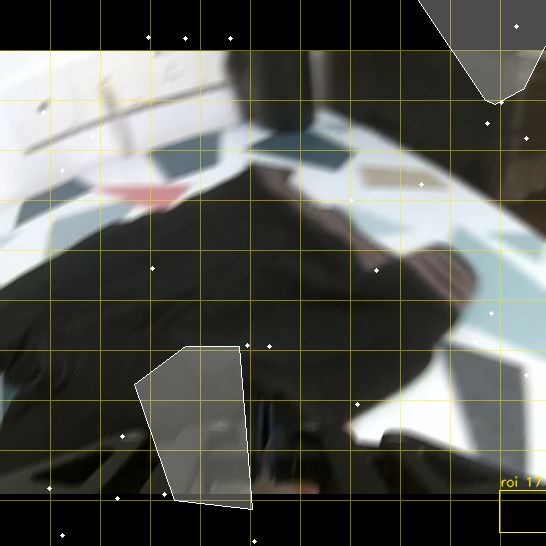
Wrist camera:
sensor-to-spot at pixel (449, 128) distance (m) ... 0.390
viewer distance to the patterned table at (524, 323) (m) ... 0.233
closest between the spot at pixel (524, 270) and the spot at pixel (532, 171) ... spot at pixel (524, 270)
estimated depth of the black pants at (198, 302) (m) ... 0.257
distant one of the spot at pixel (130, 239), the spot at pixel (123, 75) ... spot at pixel (123, 75)
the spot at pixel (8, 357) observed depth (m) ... 0.235
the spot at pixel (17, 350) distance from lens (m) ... 0.239
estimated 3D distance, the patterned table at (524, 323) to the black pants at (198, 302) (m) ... 0.221
